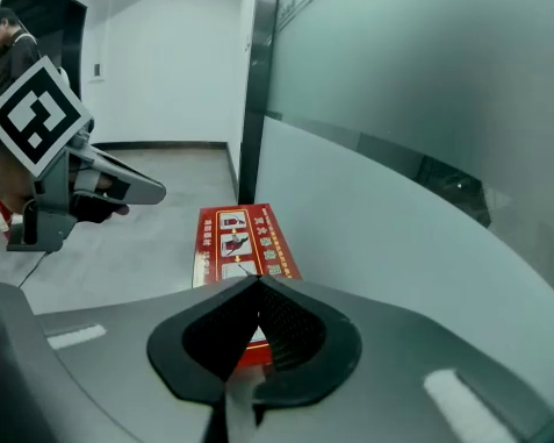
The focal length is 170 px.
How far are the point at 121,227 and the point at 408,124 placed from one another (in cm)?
160.3

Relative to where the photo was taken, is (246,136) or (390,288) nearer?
(390,288)

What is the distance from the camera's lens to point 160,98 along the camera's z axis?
2129 millimetres

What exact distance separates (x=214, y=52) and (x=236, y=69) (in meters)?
1.045

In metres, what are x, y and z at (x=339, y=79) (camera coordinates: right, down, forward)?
(0.150, -0.307, 0.305)

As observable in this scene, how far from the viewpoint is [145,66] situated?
5.662ft

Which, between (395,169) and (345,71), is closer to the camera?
(395,169)

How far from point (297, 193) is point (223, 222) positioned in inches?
10.56

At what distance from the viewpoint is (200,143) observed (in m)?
2.786

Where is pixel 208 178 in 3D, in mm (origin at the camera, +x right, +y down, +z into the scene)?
(-810, -497, 1916)

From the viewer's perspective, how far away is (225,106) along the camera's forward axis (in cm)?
250.0

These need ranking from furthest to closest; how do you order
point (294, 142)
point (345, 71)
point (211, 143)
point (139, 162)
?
1. point (211, 143)
2. point (139, 162)
3. point (294, 142)
4. point (345, 71)

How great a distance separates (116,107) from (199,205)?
9.550 ft

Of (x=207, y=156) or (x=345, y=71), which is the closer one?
(x=345, y=71)

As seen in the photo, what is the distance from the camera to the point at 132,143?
7.956ft

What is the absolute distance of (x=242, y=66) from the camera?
1.195m

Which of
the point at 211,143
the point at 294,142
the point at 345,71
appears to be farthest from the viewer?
the point at 211,143

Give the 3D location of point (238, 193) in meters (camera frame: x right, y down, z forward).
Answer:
(-0.270, -0.194, 1.198)

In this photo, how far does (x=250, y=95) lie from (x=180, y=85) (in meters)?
2.478

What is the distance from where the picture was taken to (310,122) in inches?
17.64

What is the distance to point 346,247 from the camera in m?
0.355

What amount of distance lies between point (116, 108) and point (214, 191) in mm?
2804

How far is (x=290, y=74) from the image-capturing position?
521mm
